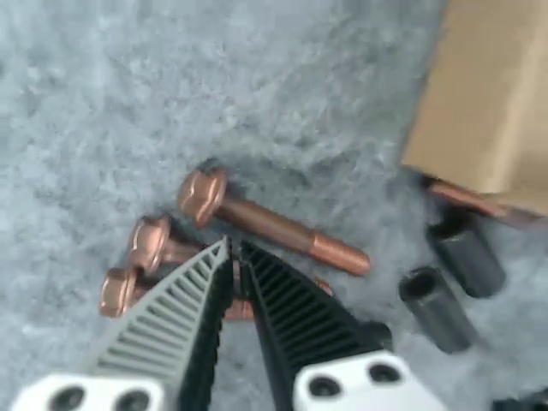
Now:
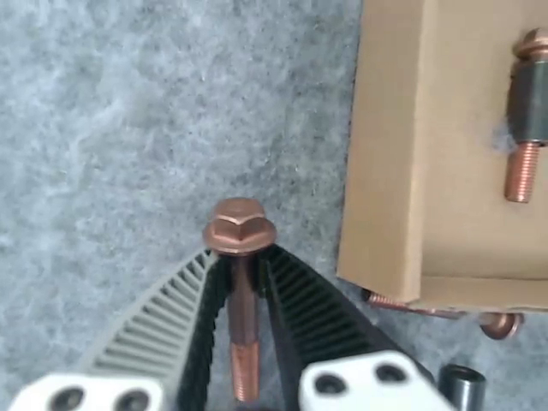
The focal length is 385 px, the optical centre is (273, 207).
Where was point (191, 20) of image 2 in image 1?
out of view
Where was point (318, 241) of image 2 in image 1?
[390, 123]
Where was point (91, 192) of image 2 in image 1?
[147, 33]
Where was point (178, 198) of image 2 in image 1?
[240, 52]
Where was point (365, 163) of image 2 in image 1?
[468, 31]
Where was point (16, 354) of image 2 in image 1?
[73, 194]
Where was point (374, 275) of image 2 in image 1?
[451, 165]
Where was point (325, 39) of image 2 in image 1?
out of view
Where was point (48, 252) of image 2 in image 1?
[103, 96]
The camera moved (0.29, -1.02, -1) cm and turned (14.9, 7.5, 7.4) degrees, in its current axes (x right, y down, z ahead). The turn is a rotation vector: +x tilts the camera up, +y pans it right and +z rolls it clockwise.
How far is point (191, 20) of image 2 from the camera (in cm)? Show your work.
Match in image 1: out of view, so can't triangulate
Estimated depth ~ 14.3 cm
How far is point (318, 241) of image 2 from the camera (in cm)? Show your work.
Match in image 1: (390, 123)
Lens distortion: small
Without the rotation = (390, 123) rotated by (-14.9, -7.5, -7.4) degrees = (330, 215)
Parallax in y = 215 - 241 = -26 px
Pixels from centre = 215 - 207 = 8 px
Depth = (focal length * move down - pixels from centre * move ahead) / parallax = (385 * (-1.02) - 8 * (-1)) / (-26) = (-392.7 - (-8)) / (-26) = -384.7 / (-26) = 14.8 cm
